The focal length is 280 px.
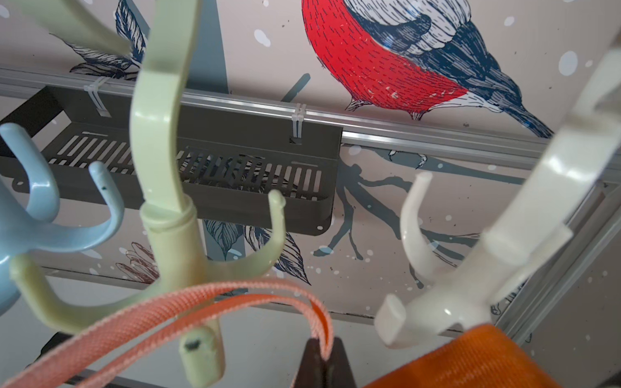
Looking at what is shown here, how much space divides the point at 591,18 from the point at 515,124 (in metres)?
0.127

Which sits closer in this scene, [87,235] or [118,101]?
[87,235]

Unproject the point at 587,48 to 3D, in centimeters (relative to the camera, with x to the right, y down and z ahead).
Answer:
(33.5, -16.4, 31.9)

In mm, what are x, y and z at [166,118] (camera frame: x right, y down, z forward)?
(-38, -19, 76)

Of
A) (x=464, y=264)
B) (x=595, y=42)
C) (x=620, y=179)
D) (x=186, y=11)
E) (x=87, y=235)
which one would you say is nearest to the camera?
(x=186, y=11)

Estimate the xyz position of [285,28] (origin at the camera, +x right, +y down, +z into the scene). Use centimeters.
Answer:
(-3.2, -20.4, 37.0)

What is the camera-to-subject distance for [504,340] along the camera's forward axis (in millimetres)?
97

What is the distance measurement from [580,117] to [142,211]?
12.9 cm

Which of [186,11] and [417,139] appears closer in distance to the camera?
[186,11]

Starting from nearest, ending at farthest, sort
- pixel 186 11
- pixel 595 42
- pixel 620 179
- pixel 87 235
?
pixel 186 11
pixel 87 235
pixel 595 42
pixel 620 179

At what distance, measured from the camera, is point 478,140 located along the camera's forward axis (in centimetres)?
36.4

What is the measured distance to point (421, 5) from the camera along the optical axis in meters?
0.331

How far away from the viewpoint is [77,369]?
0.075 metres

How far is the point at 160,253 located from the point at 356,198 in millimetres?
417

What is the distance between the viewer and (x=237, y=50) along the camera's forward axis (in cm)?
39.4

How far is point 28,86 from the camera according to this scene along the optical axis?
0.405m

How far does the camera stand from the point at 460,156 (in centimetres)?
36.7

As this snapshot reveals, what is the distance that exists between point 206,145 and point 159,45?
35.5 centimetres

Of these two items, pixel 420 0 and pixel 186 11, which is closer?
pixel 186 11

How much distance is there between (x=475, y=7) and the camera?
322 mm

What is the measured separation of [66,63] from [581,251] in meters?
0.842

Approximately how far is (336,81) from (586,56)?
308mm

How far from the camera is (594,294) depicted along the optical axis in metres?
0.406
